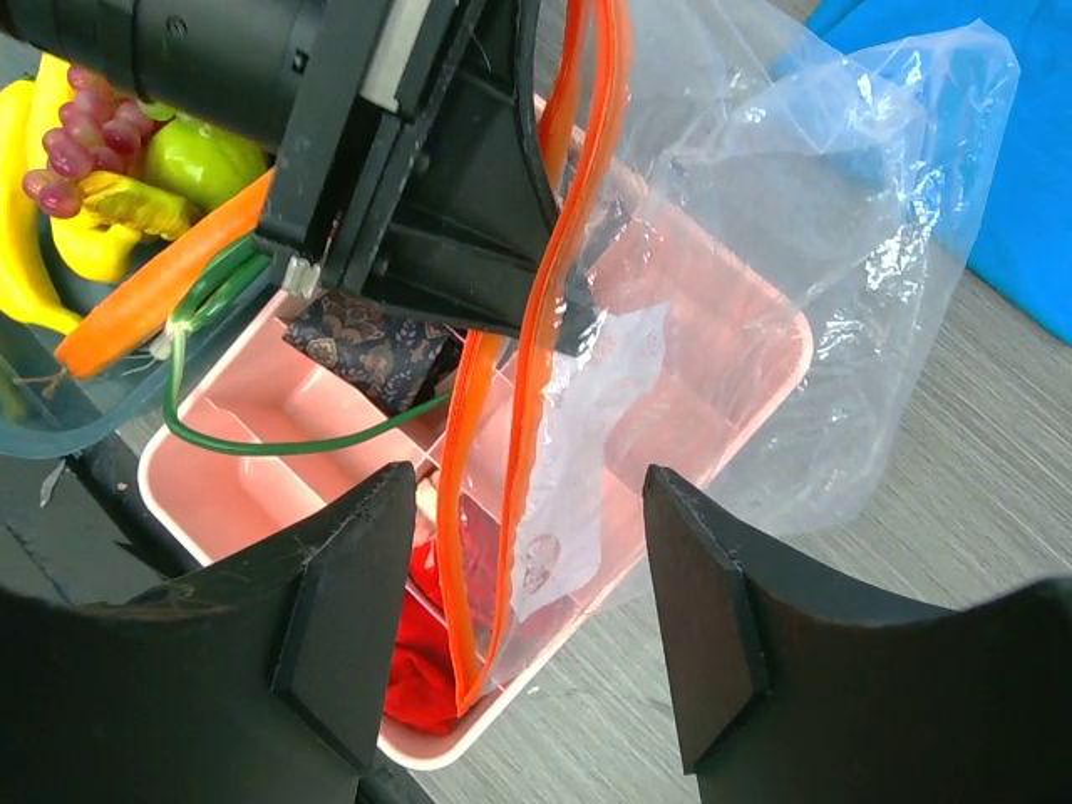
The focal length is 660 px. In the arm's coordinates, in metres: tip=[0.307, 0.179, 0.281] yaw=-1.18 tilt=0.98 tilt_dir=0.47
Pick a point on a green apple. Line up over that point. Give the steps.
Green apple: at (195, 159)
Spot straight below the gripper: (553, 477)
Error right in the picture ≈ -0.216 m
Error up in the picture ≈ 0.177 m
Picture right, in the arm's axes = (cos(yaw), sin(yaw)) = (cos(-1.18), sin(-1.18)) = (0.381, -0.925)
Picture up, in the arm's axes = (-sin(yaw), cos(yaw)) = (0.925, 0.381)
Move = error right × picture right + error up × picture up = -0.216 × (0.381, -0.925) + 0.177 × (0.925, 0.381) = (0.081, 0.267) m
Goal = tip + move = (0.307, 0.179) + (0.081, 0.267) = (0.388, 0.446) m
Length of the move = √(0.081² + 0.267²) = 0.279 m
Lined up already (within 0.02 m)? 0.279 ≥ 0.02, so no
